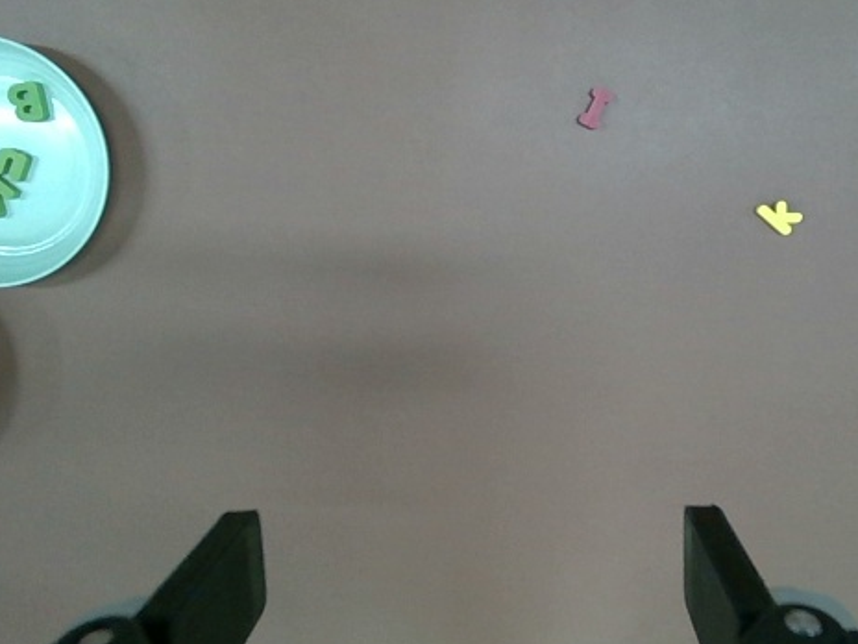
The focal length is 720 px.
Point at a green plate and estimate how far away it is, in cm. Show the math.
Pixel: (15, 137)
Edges: (18, 45), (18, 284)
Size in the image = 284 − 45 = 239 px
True size ≈ 18.8 cm
Distance from the camera = focal length × true size ÷ size in the image = 720 × 18.8 ÷ 239 = 56.6 cm
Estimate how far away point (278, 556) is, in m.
0.628
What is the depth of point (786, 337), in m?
0.606
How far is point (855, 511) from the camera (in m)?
0.626
